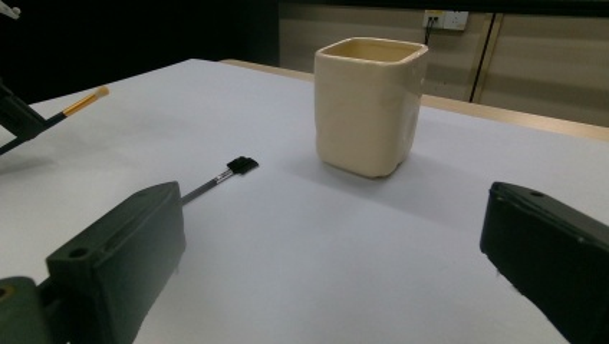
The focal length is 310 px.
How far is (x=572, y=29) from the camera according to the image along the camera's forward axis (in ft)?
3.71

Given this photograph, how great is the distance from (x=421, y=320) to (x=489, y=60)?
145.4cm

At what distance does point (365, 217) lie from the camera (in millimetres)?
255

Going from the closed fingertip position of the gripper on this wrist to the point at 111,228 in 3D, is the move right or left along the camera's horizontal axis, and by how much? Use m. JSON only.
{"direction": "left", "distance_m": 0.049}

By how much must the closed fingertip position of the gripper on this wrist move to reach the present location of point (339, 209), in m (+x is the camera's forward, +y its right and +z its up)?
(0.151, 0.021, -0.026)

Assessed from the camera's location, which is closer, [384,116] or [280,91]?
[384,116]

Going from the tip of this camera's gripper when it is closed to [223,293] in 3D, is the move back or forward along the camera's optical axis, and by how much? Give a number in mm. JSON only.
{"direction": "forward", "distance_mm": 88}

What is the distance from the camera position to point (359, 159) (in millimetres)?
286

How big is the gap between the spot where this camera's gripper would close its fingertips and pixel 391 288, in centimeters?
12.0

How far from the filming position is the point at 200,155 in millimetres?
346

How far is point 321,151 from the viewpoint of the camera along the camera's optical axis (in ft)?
1.02

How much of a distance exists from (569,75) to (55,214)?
1.59 meters

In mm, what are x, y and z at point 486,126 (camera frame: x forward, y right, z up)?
(382, 225, 55)

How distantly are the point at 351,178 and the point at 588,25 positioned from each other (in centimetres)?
135.8

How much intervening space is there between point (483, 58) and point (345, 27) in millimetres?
651

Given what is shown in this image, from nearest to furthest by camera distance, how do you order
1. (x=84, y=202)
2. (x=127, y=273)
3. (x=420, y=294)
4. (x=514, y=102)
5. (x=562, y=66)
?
(x=127, y=273) < (x=420, y=294) < (x=84, y=202) < (x=562, y=66) < (x=514, y=102)

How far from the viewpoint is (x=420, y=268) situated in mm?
211

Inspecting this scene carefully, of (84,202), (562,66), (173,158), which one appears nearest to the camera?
(84,202)

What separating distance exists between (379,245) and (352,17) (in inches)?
60.35

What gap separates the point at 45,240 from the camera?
0.803 feet

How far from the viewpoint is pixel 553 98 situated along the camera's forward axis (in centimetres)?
125.2

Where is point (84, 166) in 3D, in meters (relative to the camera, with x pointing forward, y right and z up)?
(0.333, -0.236, 0.004)

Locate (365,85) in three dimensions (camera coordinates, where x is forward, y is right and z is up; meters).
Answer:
(0.246, 0.049, 0.068)

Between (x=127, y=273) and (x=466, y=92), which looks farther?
(x=466, y=92)

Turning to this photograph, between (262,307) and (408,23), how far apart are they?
150.7 cm

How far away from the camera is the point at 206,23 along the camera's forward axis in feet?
3.79

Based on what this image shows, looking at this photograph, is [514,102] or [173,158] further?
[514,102]
